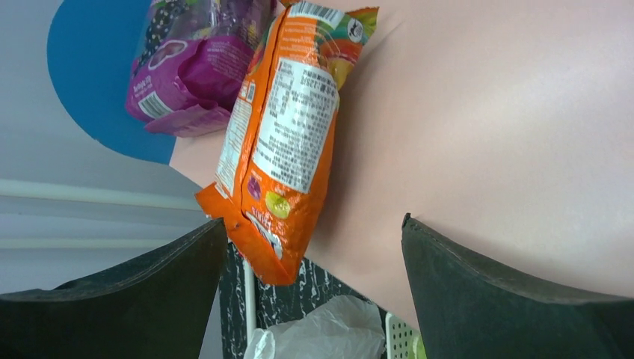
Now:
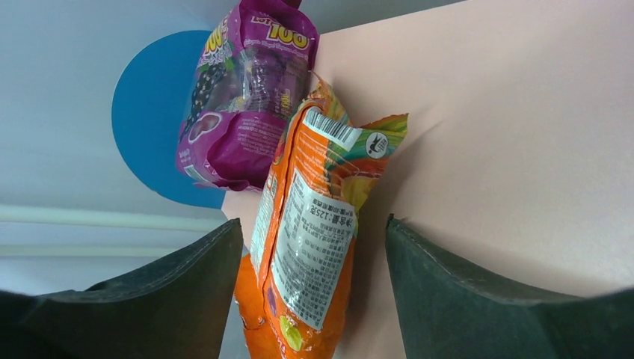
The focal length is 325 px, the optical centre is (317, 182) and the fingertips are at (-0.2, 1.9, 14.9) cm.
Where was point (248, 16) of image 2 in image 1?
out of view
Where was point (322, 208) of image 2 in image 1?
[311, 78]
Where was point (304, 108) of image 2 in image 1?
[287, 7]
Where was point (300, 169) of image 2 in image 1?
[286, 55]
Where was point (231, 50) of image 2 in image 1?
out of view
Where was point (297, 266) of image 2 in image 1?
[285, 137]
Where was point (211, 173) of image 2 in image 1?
[180, 92]
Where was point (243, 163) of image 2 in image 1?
[212, 84]
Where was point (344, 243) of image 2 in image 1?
[329, 111]
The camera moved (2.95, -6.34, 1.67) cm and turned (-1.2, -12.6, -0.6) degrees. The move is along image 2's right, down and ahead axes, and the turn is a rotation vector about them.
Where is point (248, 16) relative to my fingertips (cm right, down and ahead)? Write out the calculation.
Match in image 1: out of view, so can't triangulate
Depth by eye ≈ 23.3 cm
Right of the camera ≈ -5.0 cm
Down from the camera ≈ -12.1 cm
Offset = (right, down, depth) - fingertips = (-5.0, -12.1, 23.3) - (-0.2, 1.9, 14.9) = (-4.8, -14.0, 8.4) cm
Between the fingers? no
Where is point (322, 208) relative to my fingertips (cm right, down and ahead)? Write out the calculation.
Match in image 1: (311, 78)
Lens distortion: small
With the camera's turn undone = (311, 78) rotated by (1.2, 12.6, 0.6) degrees = (385, 68)
Shift in y = 68 - 208 = -140 px
Pixels from centre = 68 - 182 = -114 px
Depth = (focal length · move down - pixels from centre · move ahead) / shift = (325 · (-6.34) - (-114) · 1.67) / (-140) = (-2060.5 - (-190.38)) / (-140) = -1870.12 / (-140) = 13.4 cm
Right of the camera = (x - centre x) · depth / focal length = (322 - 317) · 13.4 / 325 = 0.2 cm
Down from the camera = (y - centre y) · depth / focal length = (208 - 182) · 13.4 / 325 = 1.1 cm
Offset = (right, down, depth) - fingertips = (0.2, 1.1, 13.4) - (-0.2, 1.9, 14.9) = (0.4, -0.8, -1.5) cm
Between the fingers? maybe
